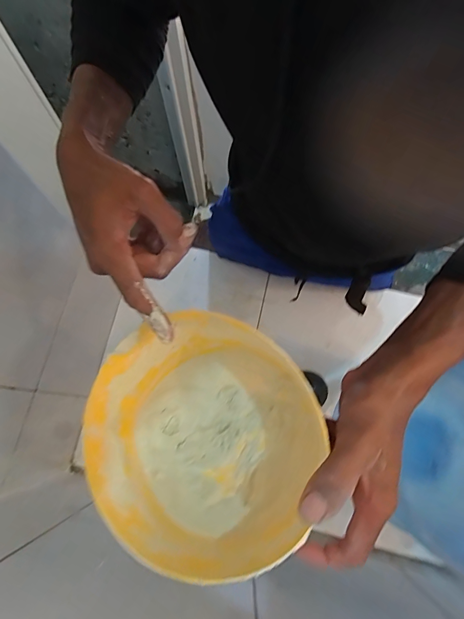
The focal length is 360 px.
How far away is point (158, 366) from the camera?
33.4 cm

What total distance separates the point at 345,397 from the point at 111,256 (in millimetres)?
206

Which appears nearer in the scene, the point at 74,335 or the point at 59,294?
the point at 59,294

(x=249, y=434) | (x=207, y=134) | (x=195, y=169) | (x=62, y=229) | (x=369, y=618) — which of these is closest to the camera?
(x=249, y=434)

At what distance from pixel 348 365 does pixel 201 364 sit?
45.4cm

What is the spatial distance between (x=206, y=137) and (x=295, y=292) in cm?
82.0

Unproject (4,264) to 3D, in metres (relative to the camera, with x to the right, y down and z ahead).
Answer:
(-0.272, -0.054, 0.430)

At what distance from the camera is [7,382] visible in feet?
1.550

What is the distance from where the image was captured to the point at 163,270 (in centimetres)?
32.4

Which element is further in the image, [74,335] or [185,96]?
[185,96]

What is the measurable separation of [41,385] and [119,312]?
25.9 centimetres

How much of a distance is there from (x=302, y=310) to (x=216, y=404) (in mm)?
464

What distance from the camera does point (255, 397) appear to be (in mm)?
331

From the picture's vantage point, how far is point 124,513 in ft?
0.839

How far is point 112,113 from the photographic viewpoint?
34.8cm

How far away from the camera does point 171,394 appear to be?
13.54 inches

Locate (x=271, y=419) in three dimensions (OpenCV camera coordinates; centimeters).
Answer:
(3.5, 9.7, 31.8)

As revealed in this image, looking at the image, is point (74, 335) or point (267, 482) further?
point (74, 335)

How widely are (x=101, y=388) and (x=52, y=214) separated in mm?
324

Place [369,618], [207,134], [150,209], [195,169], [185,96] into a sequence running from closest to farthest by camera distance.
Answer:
1. [150,209]
2. [369,618]
3. [185,96]
4. [207,134]
5. [195,169]

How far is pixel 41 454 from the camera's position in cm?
59.1

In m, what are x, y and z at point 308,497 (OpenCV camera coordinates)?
(0.044, 0.107, 0.205)

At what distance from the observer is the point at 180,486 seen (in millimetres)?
314
